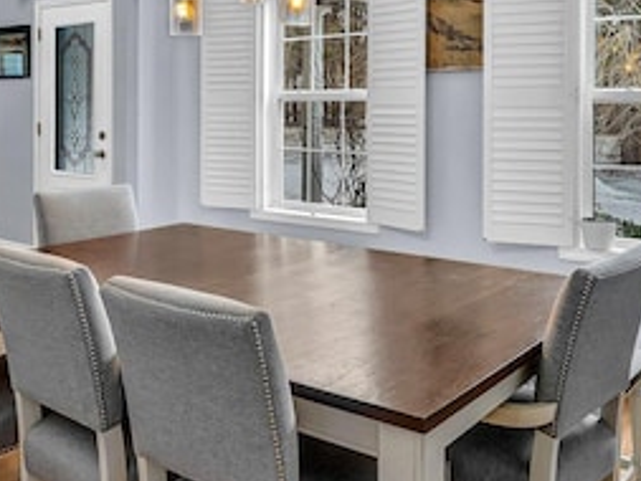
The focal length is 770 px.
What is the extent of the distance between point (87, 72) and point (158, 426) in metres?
4.49

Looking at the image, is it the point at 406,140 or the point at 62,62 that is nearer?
the point at 406,140

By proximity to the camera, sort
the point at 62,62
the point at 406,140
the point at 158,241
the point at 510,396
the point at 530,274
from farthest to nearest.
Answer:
1. the point at 62,62
2. the point at 406,140
3. the point at 158,241
4. the point at 530,274
5. the point at 510,396

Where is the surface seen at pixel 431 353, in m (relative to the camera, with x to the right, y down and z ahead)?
(0.25, 0.24, 1.76)

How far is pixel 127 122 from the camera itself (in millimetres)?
5260

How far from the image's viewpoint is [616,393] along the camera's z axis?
2.01 meters

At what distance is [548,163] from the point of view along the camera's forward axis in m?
3.60

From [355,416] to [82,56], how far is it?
4763 millimetres

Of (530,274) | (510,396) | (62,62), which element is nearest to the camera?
(510,396)

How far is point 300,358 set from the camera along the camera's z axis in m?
1.74

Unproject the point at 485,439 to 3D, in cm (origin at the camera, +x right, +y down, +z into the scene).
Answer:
(41, 48, 198)

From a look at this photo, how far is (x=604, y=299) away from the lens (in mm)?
1718

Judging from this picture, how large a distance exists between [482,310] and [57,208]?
6.33 ft

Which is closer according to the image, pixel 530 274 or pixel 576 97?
pixel 530 274

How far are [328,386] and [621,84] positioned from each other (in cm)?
253

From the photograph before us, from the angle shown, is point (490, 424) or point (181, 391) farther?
point (490, 424)

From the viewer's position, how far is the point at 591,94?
3500 millimetres

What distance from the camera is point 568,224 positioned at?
3.59m

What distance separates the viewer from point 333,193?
15.2 ft

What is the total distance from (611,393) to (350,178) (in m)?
2.72

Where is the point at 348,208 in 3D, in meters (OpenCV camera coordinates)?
(0.17, -0.20, 4.56)

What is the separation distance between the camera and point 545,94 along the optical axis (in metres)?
3.55

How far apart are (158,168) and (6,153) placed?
69.8 inches
